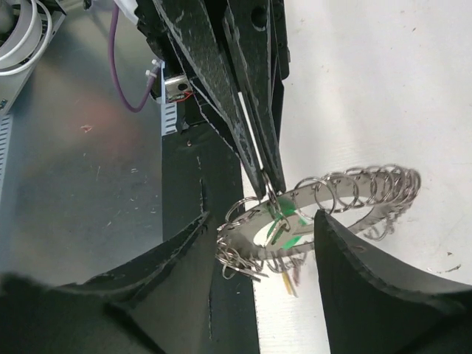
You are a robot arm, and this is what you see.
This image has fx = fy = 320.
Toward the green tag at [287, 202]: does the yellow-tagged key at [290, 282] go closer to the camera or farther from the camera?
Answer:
Closer.
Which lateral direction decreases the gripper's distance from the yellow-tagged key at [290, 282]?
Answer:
Right.
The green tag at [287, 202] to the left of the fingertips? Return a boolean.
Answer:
False
